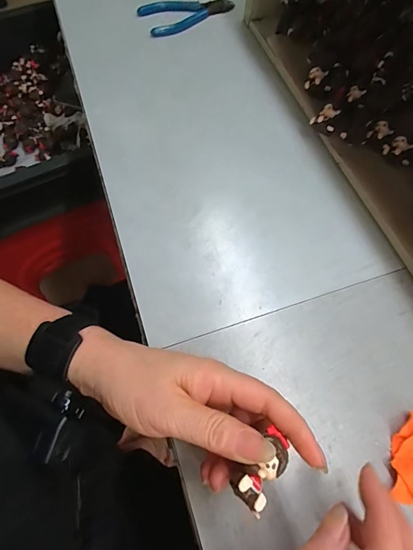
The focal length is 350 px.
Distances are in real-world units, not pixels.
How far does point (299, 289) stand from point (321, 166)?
14.2 centimetres

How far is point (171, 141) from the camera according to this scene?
364 mm

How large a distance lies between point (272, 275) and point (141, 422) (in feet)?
0.556

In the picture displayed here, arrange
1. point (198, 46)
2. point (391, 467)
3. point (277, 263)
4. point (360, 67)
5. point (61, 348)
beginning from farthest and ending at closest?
point (198, 46) > point (360, 67) > point (277, 263) > point (391, 467) > point (61, 348)

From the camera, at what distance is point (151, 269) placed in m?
0.311

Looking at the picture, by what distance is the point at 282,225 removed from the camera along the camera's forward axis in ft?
1.104

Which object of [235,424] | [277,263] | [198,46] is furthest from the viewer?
[198,46]

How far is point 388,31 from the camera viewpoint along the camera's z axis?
389 mm

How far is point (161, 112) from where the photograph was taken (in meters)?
0.381

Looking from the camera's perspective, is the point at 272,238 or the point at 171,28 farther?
the point at 171,28

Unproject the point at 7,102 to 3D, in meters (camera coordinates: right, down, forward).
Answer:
(-0.368, -0.318, 0.622)

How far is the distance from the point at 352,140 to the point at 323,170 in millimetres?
44

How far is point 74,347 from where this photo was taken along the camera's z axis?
238 millimetres

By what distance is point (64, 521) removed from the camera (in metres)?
0.296

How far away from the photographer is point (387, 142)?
0.355 metres

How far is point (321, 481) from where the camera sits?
262mm

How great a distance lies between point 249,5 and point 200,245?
0.334 metres

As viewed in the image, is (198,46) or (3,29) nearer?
(198,46)

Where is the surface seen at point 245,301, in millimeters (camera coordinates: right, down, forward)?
(34, 23, 309)

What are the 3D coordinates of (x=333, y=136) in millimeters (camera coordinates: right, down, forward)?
(134, -147, 360)

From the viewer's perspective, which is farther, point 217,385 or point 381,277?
point 381,277

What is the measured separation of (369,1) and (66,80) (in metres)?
0.475

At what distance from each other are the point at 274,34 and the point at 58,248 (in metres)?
0.510
